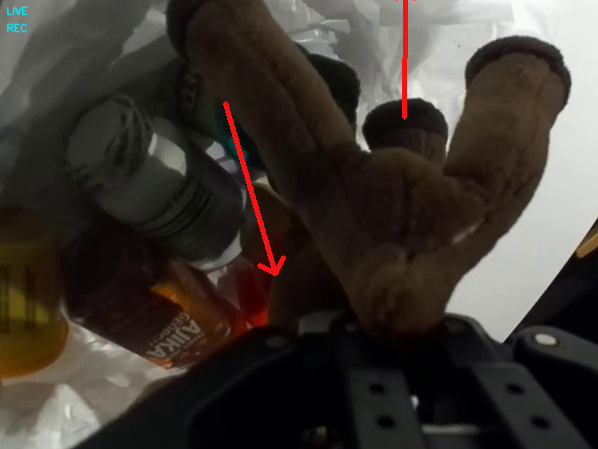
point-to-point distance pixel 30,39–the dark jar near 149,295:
4.6 in
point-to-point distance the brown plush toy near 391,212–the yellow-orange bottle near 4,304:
6.4 in
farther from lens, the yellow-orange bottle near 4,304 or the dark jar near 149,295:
the dark jar
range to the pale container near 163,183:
8.3 in
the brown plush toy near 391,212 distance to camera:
5.0 in
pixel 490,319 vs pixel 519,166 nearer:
pixel 519,166
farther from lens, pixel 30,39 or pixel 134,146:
pixel 134,146
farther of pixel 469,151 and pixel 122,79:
pixel 122,79
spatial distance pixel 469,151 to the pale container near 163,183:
4.8 in
